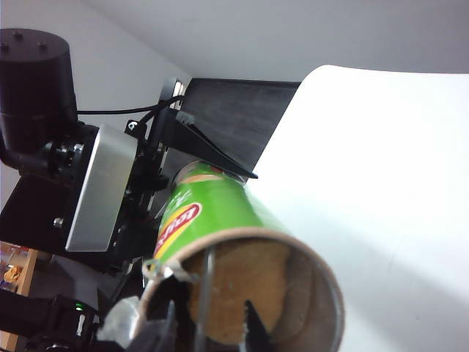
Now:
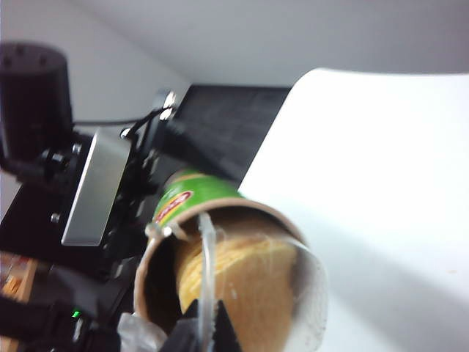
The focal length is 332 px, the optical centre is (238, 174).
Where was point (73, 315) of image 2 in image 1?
[76, 308]
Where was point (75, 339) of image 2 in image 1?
[78, 334]
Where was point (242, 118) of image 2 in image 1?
[244, 113]
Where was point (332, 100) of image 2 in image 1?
[342, 98]
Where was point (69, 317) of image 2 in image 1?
[72, 311]
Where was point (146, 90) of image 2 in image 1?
[149, 82]
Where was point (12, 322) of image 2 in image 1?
[13, 316]
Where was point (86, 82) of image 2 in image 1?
[88, 72]
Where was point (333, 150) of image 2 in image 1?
[343, 150]
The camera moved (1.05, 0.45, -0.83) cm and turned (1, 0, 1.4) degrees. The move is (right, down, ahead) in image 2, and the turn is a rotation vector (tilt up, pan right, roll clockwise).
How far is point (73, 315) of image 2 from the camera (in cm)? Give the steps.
In image 1: (76, 308)
Lens distortion: small
With the camera's turn undone = (76, 308) rotated by (-1, 0, -1.4) degrees = (78, 319)
Disparity in x = 78 - 73 = 5 px, too small to triangulate
Depth ~ 52.0 cm
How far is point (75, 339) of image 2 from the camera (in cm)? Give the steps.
In image 1: (78, 334)
Lens distortion: small
With the camera's turn undone = (78, 334) rotated by (-1, 0, -1.4) degrees = (81, 345)
Disparity in x = 81 - 75 = 6 px, too small to triangulate
Depth ~ 49.3 cm
